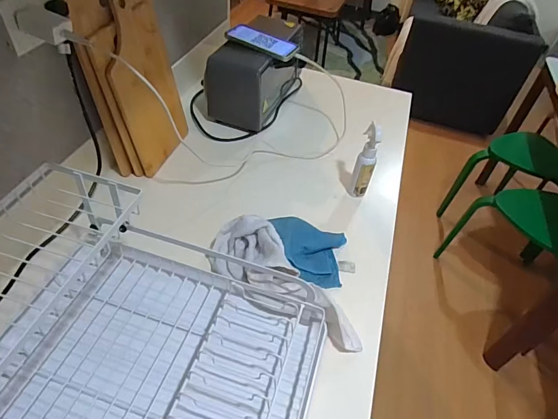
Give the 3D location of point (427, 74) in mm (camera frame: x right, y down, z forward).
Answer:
(930, -847, 2427)

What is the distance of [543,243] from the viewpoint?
1335 mm

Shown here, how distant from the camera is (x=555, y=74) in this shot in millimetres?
1597

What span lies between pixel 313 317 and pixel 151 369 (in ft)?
0.79

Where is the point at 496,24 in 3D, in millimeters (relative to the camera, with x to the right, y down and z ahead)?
(1260, -1072, 2241)

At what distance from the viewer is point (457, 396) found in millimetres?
1339

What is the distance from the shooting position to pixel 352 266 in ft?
2.22

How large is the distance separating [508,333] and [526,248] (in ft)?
1.61

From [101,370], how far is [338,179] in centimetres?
56.0

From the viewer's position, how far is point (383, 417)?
1271 millimetres

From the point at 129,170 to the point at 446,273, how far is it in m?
1.43

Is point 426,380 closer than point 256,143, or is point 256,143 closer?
point 256,143

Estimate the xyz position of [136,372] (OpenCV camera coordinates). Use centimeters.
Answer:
(-19.6, 22.3, 53.0)

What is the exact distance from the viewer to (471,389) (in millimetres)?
1353

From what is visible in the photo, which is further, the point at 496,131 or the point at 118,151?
the point at 496,131

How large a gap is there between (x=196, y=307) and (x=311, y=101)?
683 mm

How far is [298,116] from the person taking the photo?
3.223 feet

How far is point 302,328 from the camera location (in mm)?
586

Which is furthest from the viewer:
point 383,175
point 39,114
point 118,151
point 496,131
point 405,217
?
point 496,131

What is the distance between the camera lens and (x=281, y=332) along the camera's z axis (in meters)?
0.57

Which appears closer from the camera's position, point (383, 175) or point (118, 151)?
point (118, 151)

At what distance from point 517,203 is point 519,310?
0.43 m

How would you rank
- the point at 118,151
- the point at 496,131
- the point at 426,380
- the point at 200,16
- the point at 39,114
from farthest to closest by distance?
the point at 496,131, the point at 426,380, the point at 200,16, the point at 118,151, the point at 39,114
